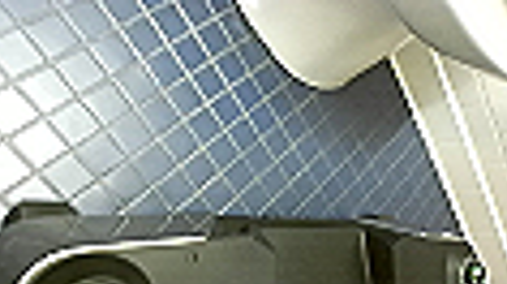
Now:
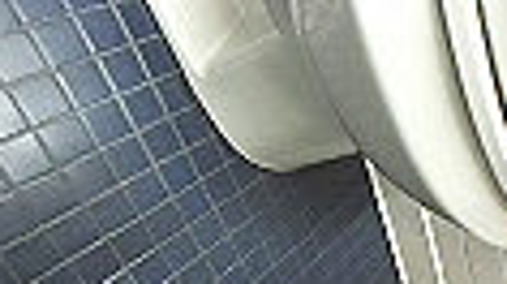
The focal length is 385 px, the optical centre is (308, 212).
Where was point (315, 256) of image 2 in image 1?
[367, 165]
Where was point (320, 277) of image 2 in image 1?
[373, 184]
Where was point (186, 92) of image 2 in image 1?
[243, 24]
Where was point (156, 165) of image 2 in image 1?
[229, 87]
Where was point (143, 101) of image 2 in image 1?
[212, 32]
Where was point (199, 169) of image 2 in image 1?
[263, 89]
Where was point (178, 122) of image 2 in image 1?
[242, 49]
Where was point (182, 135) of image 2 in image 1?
[246, 61]
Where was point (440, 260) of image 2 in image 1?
[479, 159]
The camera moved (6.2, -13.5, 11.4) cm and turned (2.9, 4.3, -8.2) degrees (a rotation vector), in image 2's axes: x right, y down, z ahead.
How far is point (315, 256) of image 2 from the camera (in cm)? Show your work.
Match in image 1: (367, 165)
Lens distortion: small
Corrected for the turn = (367, 165) rotated by (-2.9, -4.3, 8.2) degrees = (342, 192)
Shift in y = 192 - 256 = -64 px
Pixels from centre = 192 - 212 = -20 px
Depth = (focal length · move down - pixels from centre · move ahead) / shift = (385 · (-13.5) - (-20) · 11.4) / (-64) = (-5197.5 - (-228)) / (-64) = -4969.5 / (-64) = 77.6 cm
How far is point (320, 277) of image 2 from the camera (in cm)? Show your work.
Match in image 1: (373, 184)
Lens distortion: small
Corrected for the turn = (373, 184) rotated by (-2.9, -4.3, 8.2) degrees = (345, 211)
Shift in y = 211 - 277 = -66 px
Pixels from centre = 211 - 212 = -1 px
Depth = (focal length · move down - pixels from centre · move ahead) / shift = (385 · (-13.5) - (-1) · 11.4) / (-66) = (-5197.5 - (-11.4)) / (-66) = -5186.1 / (-66) = 78.6 cm
